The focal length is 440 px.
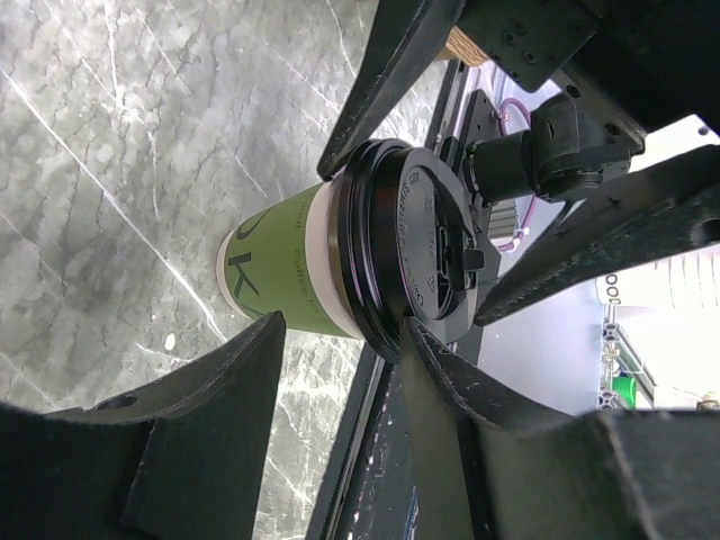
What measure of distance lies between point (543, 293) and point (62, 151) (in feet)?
0.702

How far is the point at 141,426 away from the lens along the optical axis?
5.4cm

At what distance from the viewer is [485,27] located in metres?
0.159

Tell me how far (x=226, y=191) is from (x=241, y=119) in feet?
0.158

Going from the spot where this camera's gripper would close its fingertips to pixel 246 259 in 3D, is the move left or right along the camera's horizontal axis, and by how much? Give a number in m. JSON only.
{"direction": "left", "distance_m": 0.048}

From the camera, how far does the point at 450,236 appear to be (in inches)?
7.45

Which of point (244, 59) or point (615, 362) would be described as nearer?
point (244, 59)

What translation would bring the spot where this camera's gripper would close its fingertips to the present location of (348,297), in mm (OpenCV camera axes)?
(2, -9, 2)

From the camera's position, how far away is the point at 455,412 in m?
0.071

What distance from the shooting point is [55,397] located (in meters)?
0.189

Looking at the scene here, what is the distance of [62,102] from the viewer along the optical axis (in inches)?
7.93

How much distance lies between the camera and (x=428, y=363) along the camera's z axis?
9.9 centimetres

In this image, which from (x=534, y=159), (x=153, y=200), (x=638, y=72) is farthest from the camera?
(x=534, y=159)

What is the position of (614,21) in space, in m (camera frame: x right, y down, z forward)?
(0.071, -0.069, 0.120)

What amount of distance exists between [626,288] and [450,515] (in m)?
0.777

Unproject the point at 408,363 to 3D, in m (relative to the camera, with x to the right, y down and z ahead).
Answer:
(0.014, 0.026, 0.125)

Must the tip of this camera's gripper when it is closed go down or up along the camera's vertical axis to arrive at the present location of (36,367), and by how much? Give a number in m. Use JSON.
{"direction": "down", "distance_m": 0.023}

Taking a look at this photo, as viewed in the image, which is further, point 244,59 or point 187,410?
point 244,59

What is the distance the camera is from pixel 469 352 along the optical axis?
16.67 inches

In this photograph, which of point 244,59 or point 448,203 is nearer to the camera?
point 448,203

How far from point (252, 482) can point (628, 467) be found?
98 mm

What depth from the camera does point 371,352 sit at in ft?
1.108

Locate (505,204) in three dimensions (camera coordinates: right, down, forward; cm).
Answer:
(17.5, -8.2, 52.2)

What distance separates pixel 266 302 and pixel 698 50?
17.4 cm

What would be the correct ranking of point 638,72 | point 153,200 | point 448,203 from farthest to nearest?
point 153,200, point 448,203, point 638,72

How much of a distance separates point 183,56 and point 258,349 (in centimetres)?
20.8

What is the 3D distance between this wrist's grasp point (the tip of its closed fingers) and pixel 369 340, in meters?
0.012
